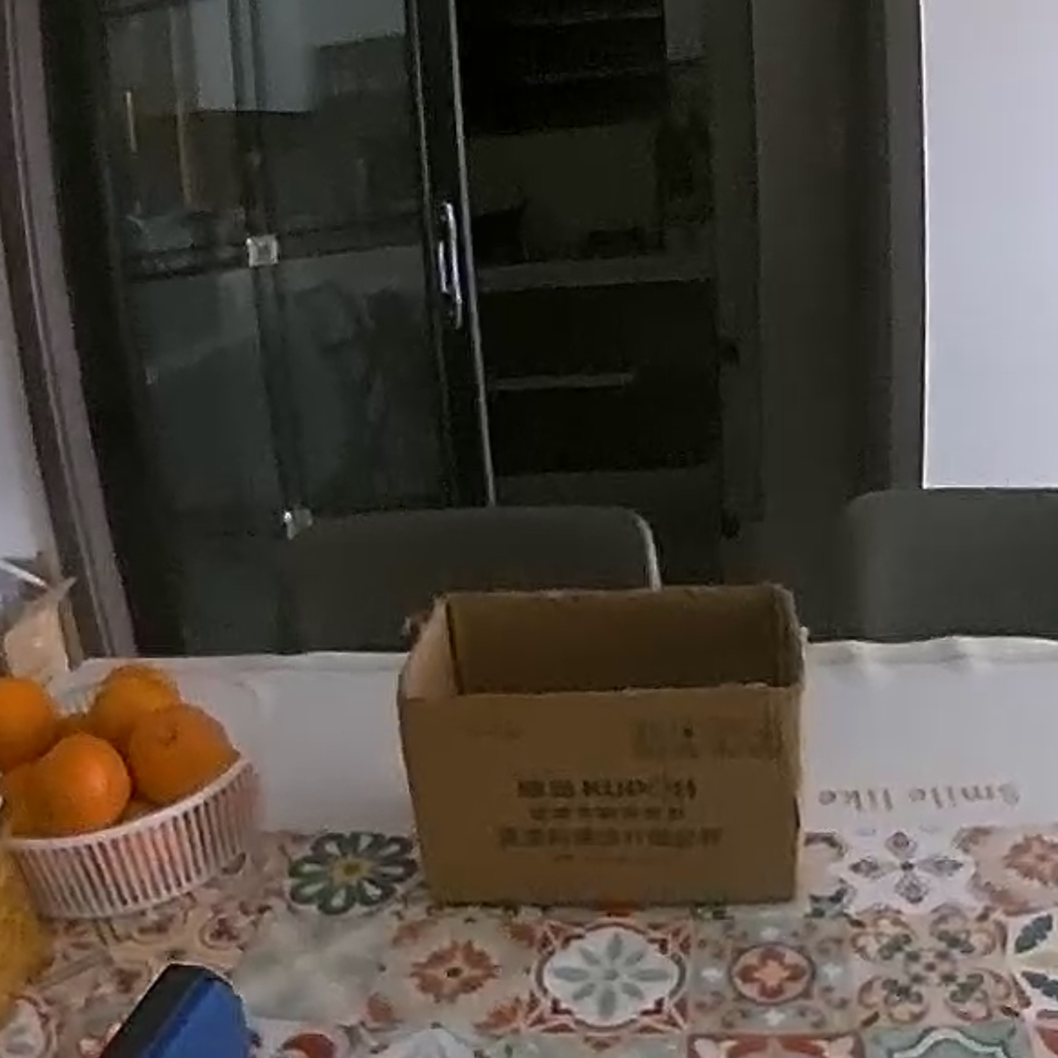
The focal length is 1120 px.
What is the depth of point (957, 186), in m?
1.581
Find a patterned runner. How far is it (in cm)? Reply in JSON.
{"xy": [824, 1048], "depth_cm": 56.8}
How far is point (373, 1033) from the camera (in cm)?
59.0
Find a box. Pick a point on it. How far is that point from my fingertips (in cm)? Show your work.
Where the fingertips would meet: at (666, 969), depth ≈ 12.9 cm
Box: at (606, 757), depth ≈ 63.7 cm
Ahead = object depth - fingertip depth = 63.7 - 12.9 = 50.8 cm
Right of the fingertips ≈ -3.0 cm
Down from the fingertips ≈ 1.8 cm
Distance = √(ahead² + right² + down²) = √(50.8² + (-3.0)² + 1.8²) = 50.9 cm
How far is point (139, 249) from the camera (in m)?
1.786
